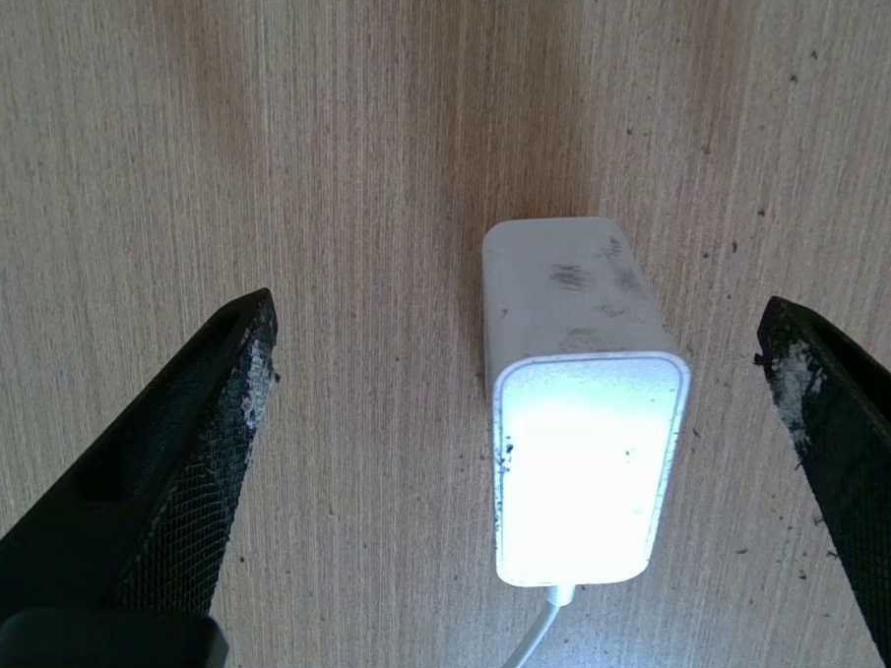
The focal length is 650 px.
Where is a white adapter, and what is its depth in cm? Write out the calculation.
Location: (589, 379)
Endpoints: (493, 405), (686, 395)
Size in pixels = sqrt((686 - 493)^2 + (405 - 395)^2) = 193 px
True size ≈ 2.8 cm
Distance = focal length * true size / size in pixels = 650 * 2.8 / 193 = 9.4 cm
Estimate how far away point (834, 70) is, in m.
0.139
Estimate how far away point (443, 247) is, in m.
0.150
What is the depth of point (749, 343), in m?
0.157
